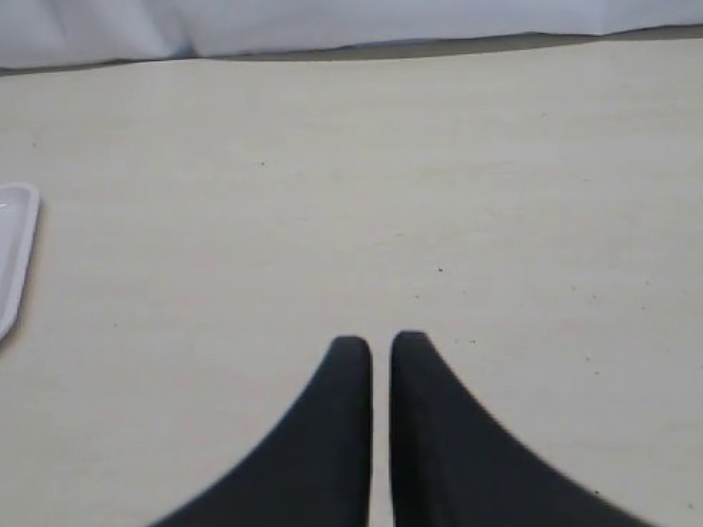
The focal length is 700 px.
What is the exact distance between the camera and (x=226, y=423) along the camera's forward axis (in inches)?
13.72

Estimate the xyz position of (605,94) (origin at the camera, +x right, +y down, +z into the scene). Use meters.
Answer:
(0.202, -0.135, 0.557)

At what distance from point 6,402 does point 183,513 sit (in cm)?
35.8

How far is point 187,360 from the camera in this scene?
0.385m

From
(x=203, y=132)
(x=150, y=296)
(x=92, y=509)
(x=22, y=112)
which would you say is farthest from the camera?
(x=22, y=112)

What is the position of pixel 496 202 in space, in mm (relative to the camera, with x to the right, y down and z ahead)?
(95, -41, 462)

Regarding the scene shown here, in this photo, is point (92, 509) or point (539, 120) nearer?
point (92, 509)

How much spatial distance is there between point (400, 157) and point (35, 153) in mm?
324

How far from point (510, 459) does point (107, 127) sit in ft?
2.041

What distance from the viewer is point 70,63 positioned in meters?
0.758

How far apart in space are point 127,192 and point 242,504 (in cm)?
50.1

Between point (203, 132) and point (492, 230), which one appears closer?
point (492, 230)

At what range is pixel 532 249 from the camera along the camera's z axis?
41.9 cm

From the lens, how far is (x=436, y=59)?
2.158ft

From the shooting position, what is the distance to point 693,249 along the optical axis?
1.314 ft

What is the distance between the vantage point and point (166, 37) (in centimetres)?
73.2

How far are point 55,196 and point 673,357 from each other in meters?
0.446

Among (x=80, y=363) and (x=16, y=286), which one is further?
(x=16, y=286)

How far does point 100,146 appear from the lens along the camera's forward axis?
60.4 centimetres

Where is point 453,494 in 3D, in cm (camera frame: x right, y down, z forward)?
(1.0, 2.2, 6.9)

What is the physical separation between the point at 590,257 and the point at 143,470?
0.264 m

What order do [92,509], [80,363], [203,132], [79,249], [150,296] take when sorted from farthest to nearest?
[203,132]
[79,249]
[150,296]
[80,363]
[92,509]

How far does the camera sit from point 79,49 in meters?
0.746
